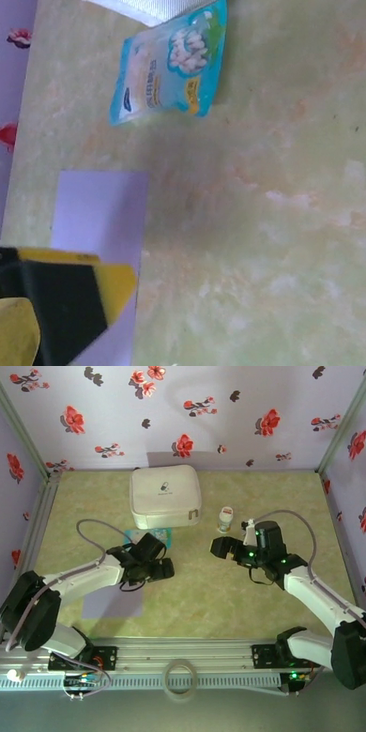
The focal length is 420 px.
Input: Which direction, left or right, aligns the end effector with the teal-and-white packet located at column 173, row 62? Answer in JSON.
Output: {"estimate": "left"}
Input: In the approach direction, what's the distance between the fingertips and the teal-and-white packet located at column 173, row 62? In centimetres, please. Answer in JSON.
Output: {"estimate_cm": 26.8}
